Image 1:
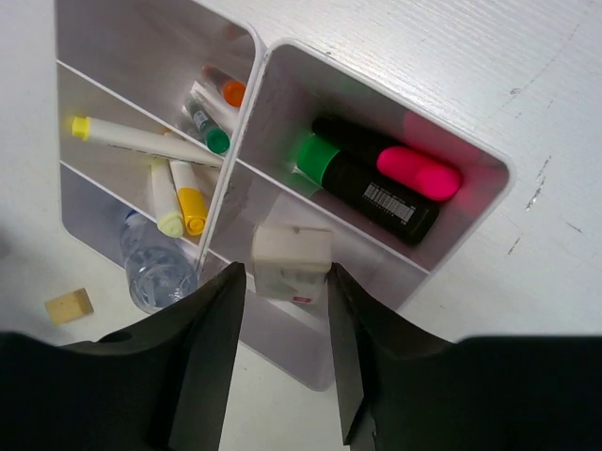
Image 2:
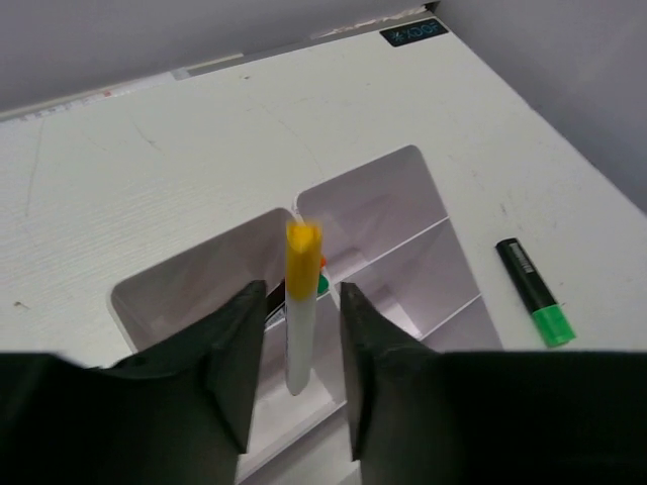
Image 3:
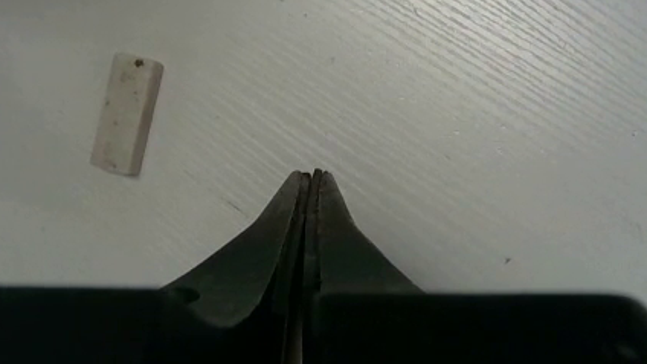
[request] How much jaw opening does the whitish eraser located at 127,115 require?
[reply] 0.9 inches.
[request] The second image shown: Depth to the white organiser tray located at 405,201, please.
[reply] 10.9 inches.
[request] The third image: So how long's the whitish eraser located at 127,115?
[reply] 2.2 inches.
